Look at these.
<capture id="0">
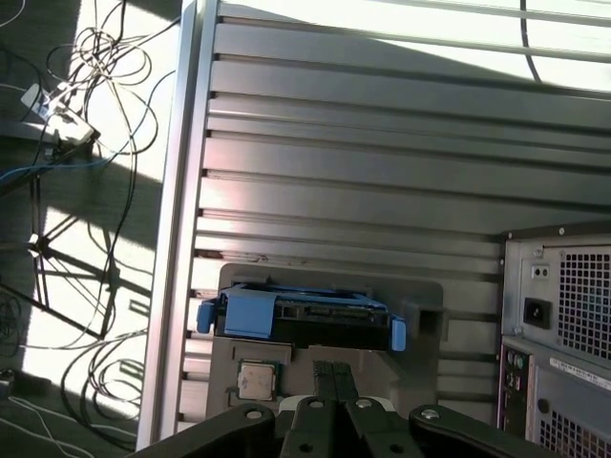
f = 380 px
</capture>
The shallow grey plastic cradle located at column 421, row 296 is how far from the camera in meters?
0.370 metres

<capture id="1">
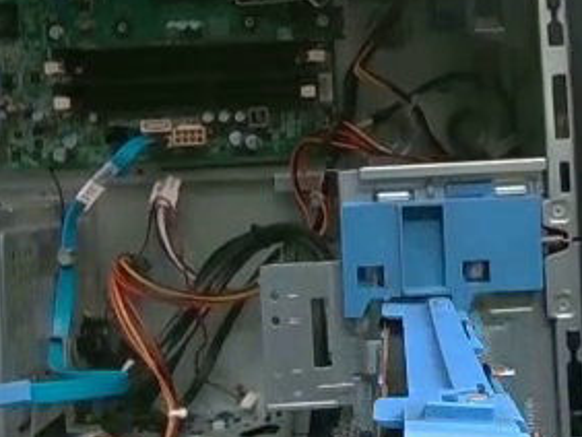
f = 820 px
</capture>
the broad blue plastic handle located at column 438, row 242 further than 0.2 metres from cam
Yes

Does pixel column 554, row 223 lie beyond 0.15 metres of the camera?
Yes

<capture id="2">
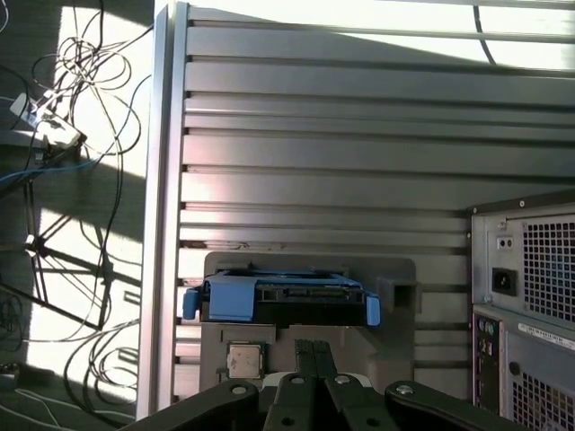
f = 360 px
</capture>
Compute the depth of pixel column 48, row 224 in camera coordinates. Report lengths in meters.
1.194 metres

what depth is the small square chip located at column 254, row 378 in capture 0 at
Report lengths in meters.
0.347 metres

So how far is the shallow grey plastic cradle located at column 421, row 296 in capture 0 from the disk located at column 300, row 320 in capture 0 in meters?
0.193 metres

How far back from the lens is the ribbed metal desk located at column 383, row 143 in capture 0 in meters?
0.382 metres

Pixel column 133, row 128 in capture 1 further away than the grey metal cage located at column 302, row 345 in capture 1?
Yes

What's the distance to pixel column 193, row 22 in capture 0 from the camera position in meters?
0.381 metres

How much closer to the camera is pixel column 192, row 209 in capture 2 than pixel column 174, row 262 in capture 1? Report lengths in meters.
0.097 metres

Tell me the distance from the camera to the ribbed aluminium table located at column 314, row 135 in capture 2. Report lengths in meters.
0.380 metres

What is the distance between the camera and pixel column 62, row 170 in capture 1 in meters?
0.496 metres

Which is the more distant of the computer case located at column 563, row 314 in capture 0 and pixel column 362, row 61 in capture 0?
Pixel column 362, row 61 in capture 0

